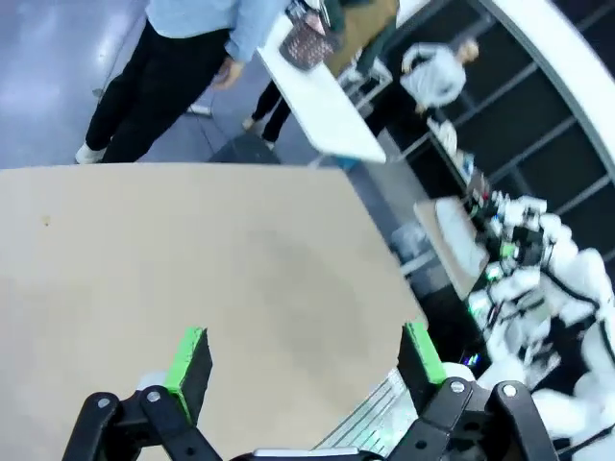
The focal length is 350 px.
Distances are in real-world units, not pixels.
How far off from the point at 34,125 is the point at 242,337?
1.552 metres

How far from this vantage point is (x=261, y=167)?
0.844 metres

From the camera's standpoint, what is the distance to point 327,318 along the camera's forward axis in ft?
2.419

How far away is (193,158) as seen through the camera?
6.365 ft

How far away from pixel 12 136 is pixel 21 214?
4.225 ft

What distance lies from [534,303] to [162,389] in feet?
7.592

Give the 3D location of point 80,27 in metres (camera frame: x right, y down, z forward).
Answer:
(-1.535, -1.419, 1.693)

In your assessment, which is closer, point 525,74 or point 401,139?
point 525,74

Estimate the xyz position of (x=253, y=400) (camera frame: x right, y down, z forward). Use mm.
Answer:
(-85, 264, 514)

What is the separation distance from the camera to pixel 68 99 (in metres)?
1.450

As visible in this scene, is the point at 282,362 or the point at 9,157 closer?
the point at 282,362

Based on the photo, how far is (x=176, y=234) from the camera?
571 millimetres

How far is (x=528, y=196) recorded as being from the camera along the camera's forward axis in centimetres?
385.4

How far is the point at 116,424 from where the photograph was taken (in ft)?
0.282

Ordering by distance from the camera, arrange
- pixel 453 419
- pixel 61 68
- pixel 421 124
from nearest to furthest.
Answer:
1. pixel 453 419
2. pixel 61 68
3. pixel 421 124

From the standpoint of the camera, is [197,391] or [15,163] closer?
[197,391]

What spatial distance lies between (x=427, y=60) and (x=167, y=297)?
3.015m

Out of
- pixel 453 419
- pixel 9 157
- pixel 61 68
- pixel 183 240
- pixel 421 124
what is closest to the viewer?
pixel 453 419

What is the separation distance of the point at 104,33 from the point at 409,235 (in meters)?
2.682

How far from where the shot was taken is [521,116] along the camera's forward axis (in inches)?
145.94

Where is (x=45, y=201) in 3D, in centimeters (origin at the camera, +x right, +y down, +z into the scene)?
(-39.0, -5.2, 41.6)

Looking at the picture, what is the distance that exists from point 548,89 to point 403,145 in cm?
229.3

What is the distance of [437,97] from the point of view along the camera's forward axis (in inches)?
109.38
